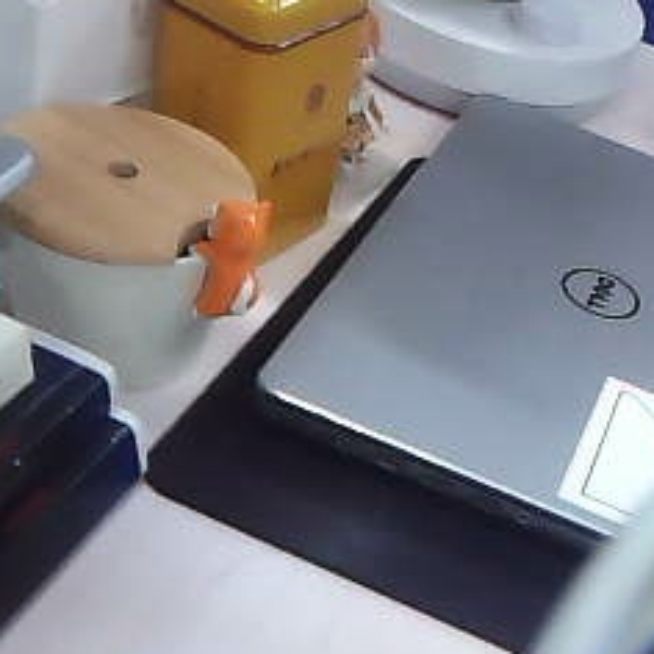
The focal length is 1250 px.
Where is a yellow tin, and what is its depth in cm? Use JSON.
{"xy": [267, 1], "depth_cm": 50.8}
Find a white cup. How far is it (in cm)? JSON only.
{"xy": [131, 314], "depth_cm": 47.7}
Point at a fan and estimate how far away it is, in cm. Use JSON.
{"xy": [489, 6], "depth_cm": 76.5}
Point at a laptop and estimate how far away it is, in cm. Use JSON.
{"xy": [563, 314], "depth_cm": 58.9}
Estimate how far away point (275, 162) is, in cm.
56.6
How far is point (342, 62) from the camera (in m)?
0.568
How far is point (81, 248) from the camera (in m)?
0.450
